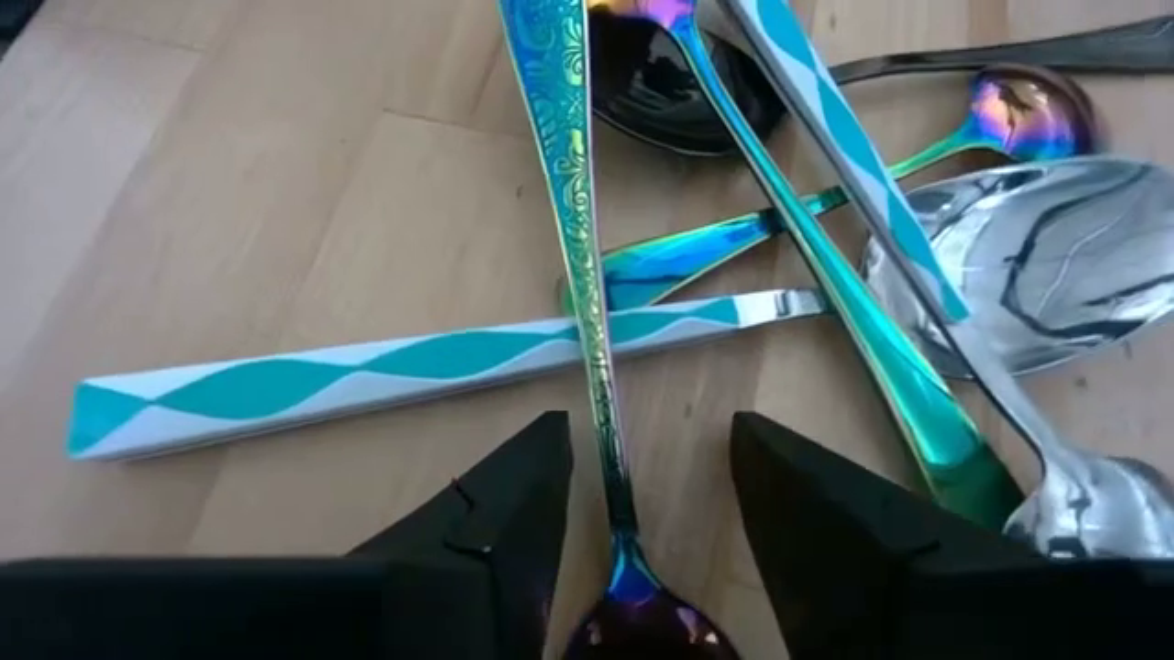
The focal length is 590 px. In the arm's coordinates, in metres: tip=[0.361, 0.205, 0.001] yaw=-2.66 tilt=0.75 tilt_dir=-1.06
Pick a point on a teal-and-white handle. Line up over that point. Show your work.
Teal-and-white handle: pixel (166, 411)
Going straight down, the gripper lands at: (647, 433)
Offset right in the image ~ -0.084 m
Offset up in the image ~ 0.002 m
Image right, in the arm's axes = (cos(yaw), sin(yaw)) = (cos(-2.66), sin(-2.66)) = (-0.886, -0.463)
Image up, in the arm's axes = (-sin(yaw), cos(yaw)) = (0.463, -0.886)
Move = offset right * image right + offset up * image up = -0.084 * (-0.886, -0.463) + 0.002 * (0.463, -0.886) = (0.075, 0.037) m
Target = tip + move = (0.361, 0.205) + (0.075, 0.037) = (0.436, 0.242) m
Distance to move = sqrt(0.075**2 + 0.037**2) = 0.084 m
Lined up to begin with (within 0.02 m)? 0.084 >= 0.02, so no
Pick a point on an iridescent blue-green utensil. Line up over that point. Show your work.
Iridescent blue-green utensil: pixel (642, 624)
Going straight down, the gripper lands at: (647, 433)
Offset right in the image ~ -0.003 m
Offset up in the image ~ -0.031 m
Image right, in the arm's axes = (cos(yaw), sin(yaw)) = (cos(-2.66), sin(-2.66)) = (-0.886, -0.463)
Image up, in the arm's axes = (-sin(yaw), cos(yaw)) = (0.463, -0.886)
Move = offset right * image right + offset up * image up = -0.003 * (-0.886, -0.463) + (-0.031) * (0.463, -0.886) = (-0.012, 0.029) m
Target = tip + move = (0.361, 0.205) + (-0.012, 0.029) = (0.349, 0.234) m
Distance to move = sqrt((-0.012)**2 + 0.029**2) = 0.031 m
Lined up to begin with (within 0.02 m)? 0.031 >= 0.02, so no
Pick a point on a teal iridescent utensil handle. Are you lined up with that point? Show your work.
Teal iridescent utensil handle: pixel (967, 477)
Going straight down, the gripper lands at: (647, 433)
Offset right in the image ~ 0.054 m
Offset up in the image ~ -0.009 m
Image right, in the arm's axes = (cos(yaw), sin(yaw)) = (cos(-2.66), sin(-2.66)) = (-0.886, -0.463)
Image up, in the arm's axes = (-sin(yaw), cos(yaw)) = (0.463, -0.886)
Move = offset right * image right + offset up * image up = 0.054 * (-0.886, -0.463) + (-0.009) * (0.463, -0.886) = (-0.052, -0.017) m
Target = tip + move = (0.361, 0.205) + (-0.052, -0.017) = (0.309, 0.188) m
Distance to move = sqrt((-0.052)**2 + (-0.017)**2) = 0.055 m
Lined up (within 0.02 m)? 0.055 >= 0.02, so no
